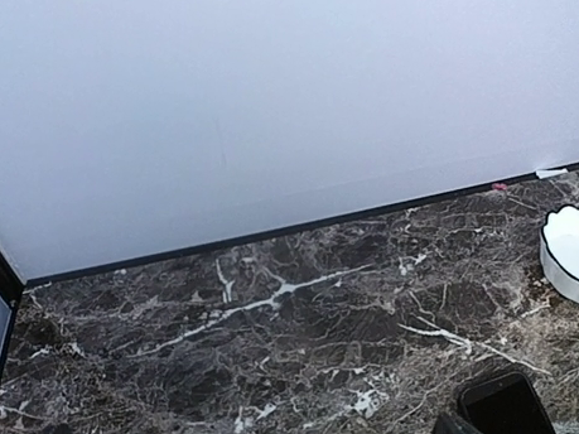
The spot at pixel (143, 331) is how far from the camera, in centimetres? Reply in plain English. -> From the lens, the spot at pixel (143, 331) is about 45.2 centimetres away.
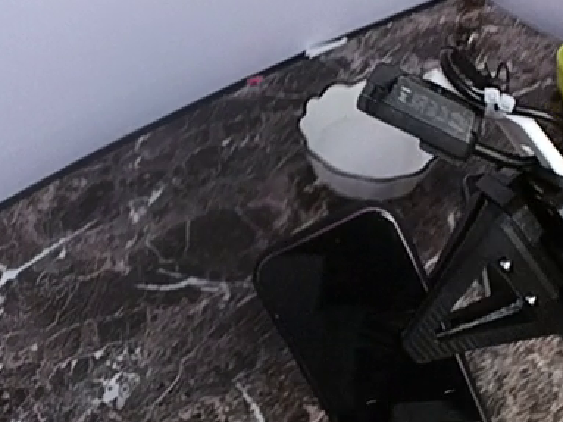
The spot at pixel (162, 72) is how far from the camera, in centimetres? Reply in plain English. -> From the lens, the spot at pixel (162, 72) is about 53.5 centimetres away.
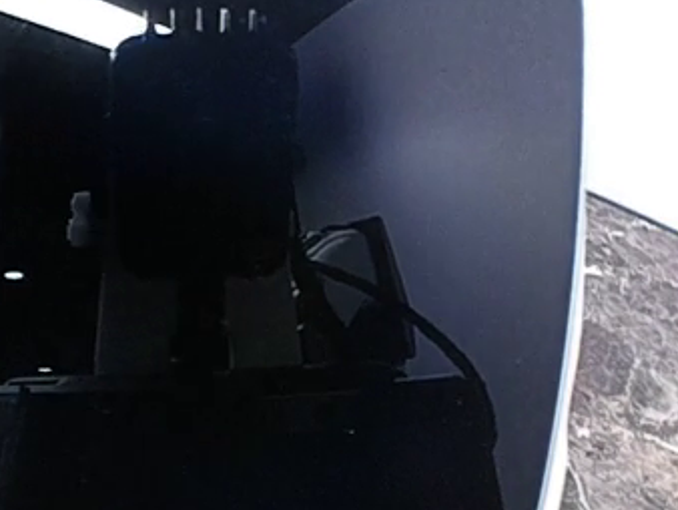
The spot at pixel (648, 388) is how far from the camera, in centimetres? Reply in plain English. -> From the lens, the spot at pixel (648, 388) is about 40.4 centimetres away.
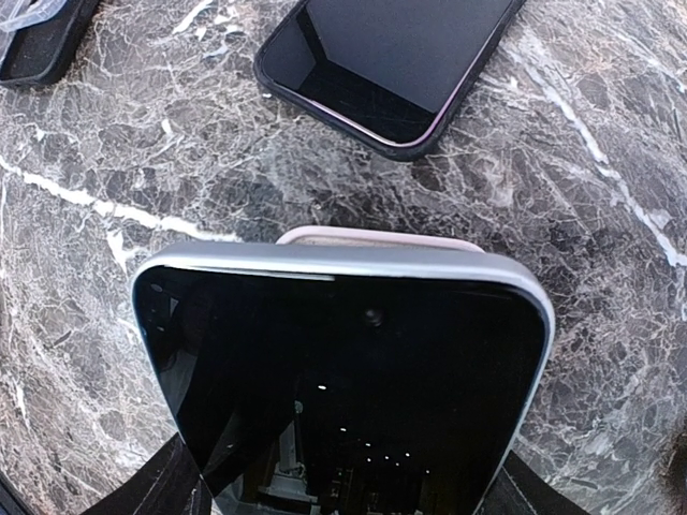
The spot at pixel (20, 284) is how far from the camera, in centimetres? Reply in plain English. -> From the lens, the spot at pixel (20, 284) is about 14.9 centimetres away.
